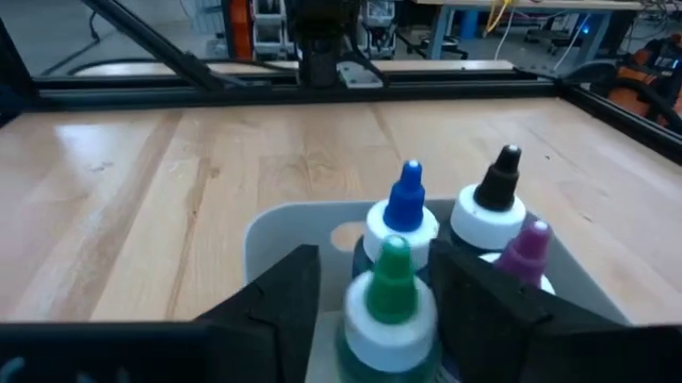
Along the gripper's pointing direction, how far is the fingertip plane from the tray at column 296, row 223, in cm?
Around 5.0 centimeters forward.
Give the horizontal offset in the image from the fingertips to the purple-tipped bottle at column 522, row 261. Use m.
For the purple-tipped bottle at column 522, row 261: 0.042 meters right.
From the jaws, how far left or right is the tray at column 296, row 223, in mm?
32 millimeters left.
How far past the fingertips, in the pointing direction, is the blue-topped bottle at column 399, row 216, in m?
Something like 0.014 meters.
